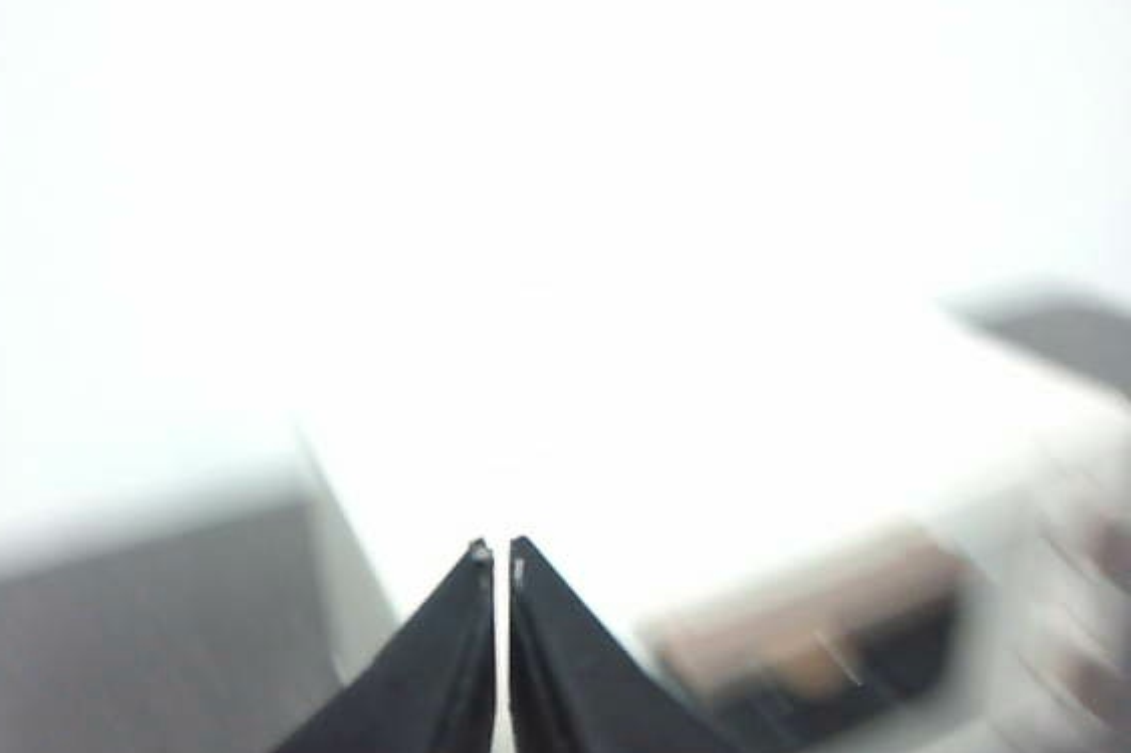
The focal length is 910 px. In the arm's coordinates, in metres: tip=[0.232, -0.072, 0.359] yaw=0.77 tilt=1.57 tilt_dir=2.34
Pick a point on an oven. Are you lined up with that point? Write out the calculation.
Oven: at (690, 464)
Going straight down, the gripper lands: below the image
Gap right in the image ~ 0.073 m
Gap up in the image ~ 0.246 m
Image right, in the arm's axes = (cos(yaw), sin(yaw)) = (cos(0.77), sin(0.77)) = (0.718, 0.696)
Image up, in the arm's axes = (-sin(yaw), cos(yaw)) = (-0.696, 0.718)
Move = gap right * image right + gap up * image up = 0.073 * (0.718, 0.696) + 0.246 * (-0.696, 0.718) = (-0.119, 0.227) m
Target = tip + move = (0.232, -0.072) + (-0.119, 0.227) = (0.113, 0.155) m
Length of the move = sqrt((-0.119)**2 + 0.227**2) = 0.256 m
Lined up (within 0.02 m)? 0.256 >= 0.02, so no
